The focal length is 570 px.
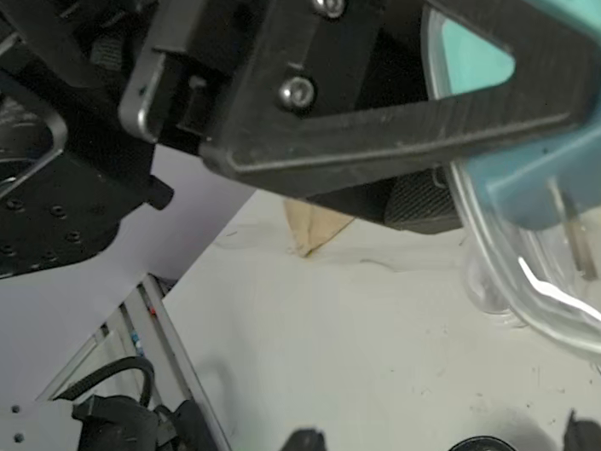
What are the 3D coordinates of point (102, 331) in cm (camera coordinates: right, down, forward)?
(-22.8, 11.1, 80.9)

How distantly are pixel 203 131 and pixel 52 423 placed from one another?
369 millimetres

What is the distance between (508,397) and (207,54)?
36.2 centimetres

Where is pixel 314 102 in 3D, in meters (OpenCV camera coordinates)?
(0.004, -0.026, 0.129)

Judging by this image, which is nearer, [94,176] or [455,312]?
[94,176]

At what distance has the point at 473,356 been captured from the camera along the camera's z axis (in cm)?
44.7

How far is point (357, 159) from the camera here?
11.5cm

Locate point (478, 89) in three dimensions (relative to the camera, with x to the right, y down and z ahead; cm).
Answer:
(3.6, -2.6, 11.0)

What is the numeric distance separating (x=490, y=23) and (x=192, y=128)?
7.5cm

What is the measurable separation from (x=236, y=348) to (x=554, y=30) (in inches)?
22.37

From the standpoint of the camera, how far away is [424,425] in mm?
451

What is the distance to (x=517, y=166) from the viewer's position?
0.328 feet

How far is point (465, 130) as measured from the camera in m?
0.101

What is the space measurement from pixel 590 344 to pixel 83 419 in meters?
0.438

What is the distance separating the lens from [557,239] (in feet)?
0.339

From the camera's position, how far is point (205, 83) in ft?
0.471

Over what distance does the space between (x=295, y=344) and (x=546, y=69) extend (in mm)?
506

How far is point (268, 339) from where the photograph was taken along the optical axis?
60.8cm

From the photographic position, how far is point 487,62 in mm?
108
